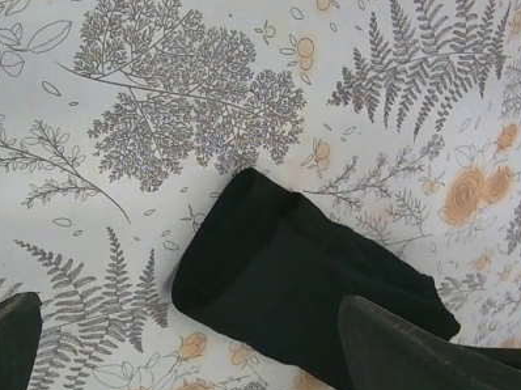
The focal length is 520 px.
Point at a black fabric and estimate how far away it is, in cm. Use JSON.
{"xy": [270, 268], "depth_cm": 28.4}
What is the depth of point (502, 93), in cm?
36.0
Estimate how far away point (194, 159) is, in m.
0.259
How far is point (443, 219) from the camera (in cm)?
37.8
